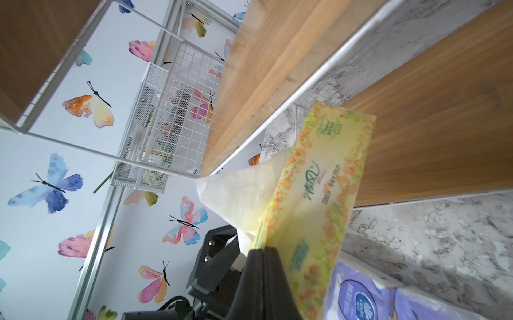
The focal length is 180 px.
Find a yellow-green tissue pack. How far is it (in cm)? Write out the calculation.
Location: (305, 217)
Edges: (271, 198), (348, 219)
Apparent span = √((348 − 271)² + (219 − 198)²) = 80 px
Physical span ≈ 4.0 cm
Depth = focal length × physical span / apparent span = 180 × 4.0 / 80 = 9.0 cm
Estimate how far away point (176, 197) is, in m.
0.59
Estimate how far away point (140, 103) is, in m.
0.50
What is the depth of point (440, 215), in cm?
21.0
